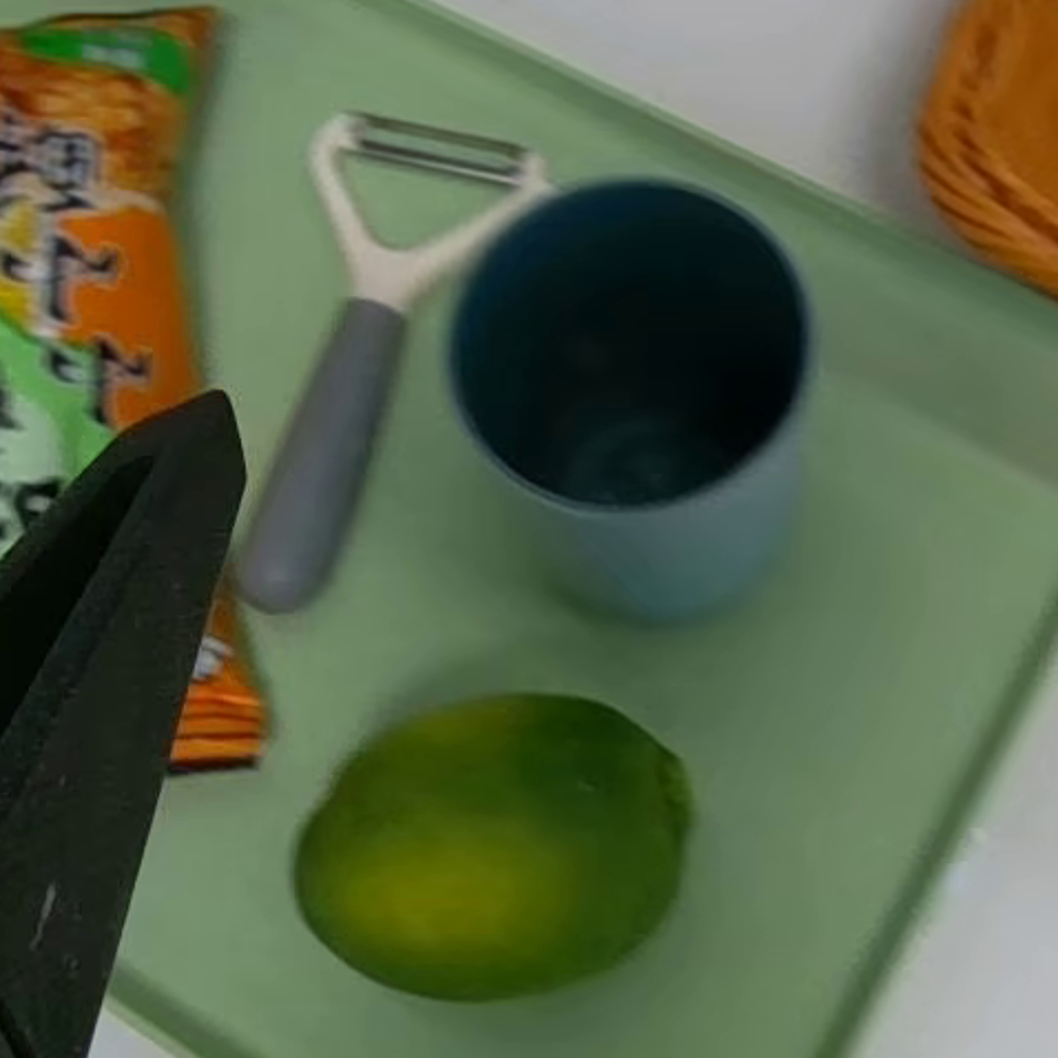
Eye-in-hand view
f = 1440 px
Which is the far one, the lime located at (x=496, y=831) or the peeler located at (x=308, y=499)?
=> Comparing how far the lime located at (x=496, y=831) and the peeler located at (x=308, y=499) are from the camera, the farther is the peeler.
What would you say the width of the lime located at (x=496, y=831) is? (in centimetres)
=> Edge to edge, the lime located at (x=496, y=831) spans 8.2 centimetres.
